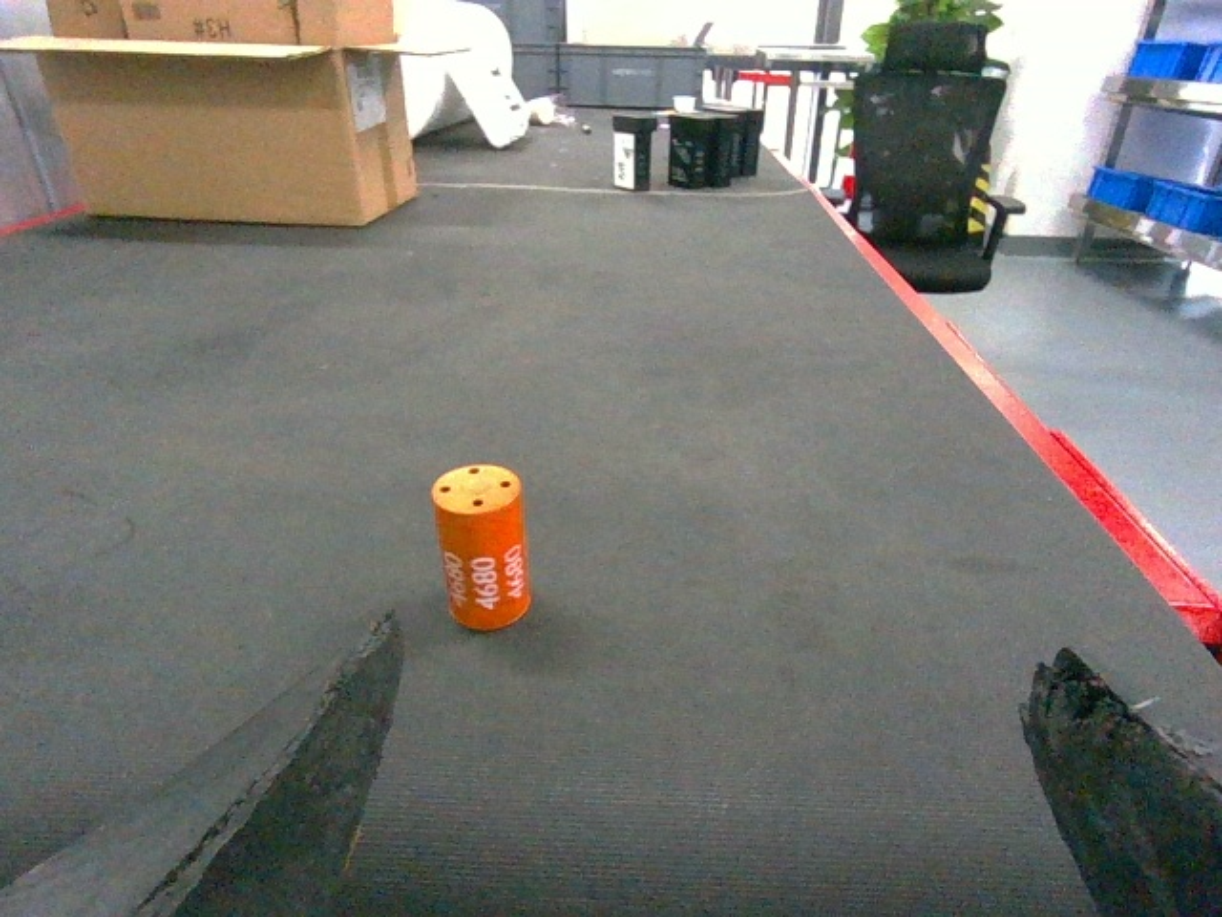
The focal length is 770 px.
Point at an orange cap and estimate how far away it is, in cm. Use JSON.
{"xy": [482, 547], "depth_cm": 38.7}
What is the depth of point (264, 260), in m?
1.031
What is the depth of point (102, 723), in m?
0.363
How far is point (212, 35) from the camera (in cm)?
109.1
